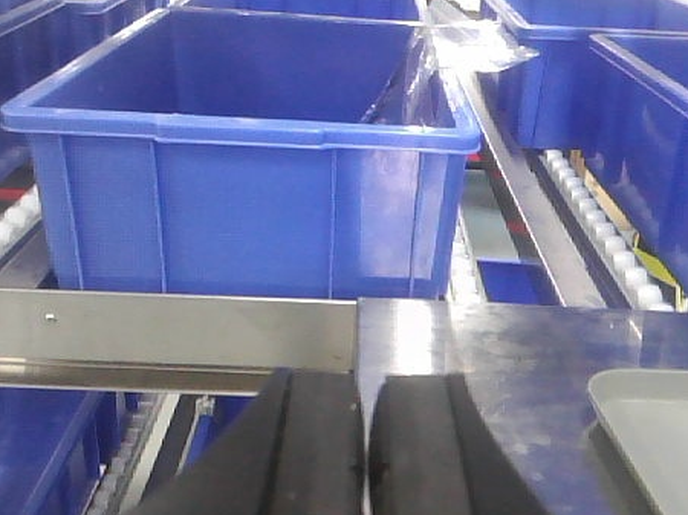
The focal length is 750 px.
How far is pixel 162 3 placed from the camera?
51.39 inches

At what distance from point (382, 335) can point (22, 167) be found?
1.850 feet

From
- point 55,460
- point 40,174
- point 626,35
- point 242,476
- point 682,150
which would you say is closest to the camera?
point 242,476

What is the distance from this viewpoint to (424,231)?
23.53 inches

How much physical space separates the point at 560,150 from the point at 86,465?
34.10 inches

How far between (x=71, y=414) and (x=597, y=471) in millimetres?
996

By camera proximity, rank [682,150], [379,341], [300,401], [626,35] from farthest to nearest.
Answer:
[626,35]
[682,150]
[379,341]
[300,401]

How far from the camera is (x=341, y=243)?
0.597 m

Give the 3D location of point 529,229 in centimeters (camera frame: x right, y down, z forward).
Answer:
(18.3, -2.7, 74.9)

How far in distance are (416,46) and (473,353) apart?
477mm

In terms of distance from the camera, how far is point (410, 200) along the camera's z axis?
22.94 inches

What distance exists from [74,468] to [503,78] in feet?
2.885

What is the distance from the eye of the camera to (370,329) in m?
0.537

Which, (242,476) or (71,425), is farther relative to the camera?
(71,425)

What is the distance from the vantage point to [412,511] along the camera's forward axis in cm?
8.4

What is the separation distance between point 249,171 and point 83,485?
0.839 m

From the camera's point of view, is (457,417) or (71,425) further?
(71,425)

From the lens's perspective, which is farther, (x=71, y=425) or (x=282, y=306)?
(x=71, y=425)

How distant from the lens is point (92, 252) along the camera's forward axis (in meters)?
0.603

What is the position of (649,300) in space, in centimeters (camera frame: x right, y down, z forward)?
(27.7, 3.9, 69.4)

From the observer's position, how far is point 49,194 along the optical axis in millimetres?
581

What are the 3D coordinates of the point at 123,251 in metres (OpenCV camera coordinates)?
(-0.174, -0.005, 0.602)

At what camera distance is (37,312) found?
0.621 metres
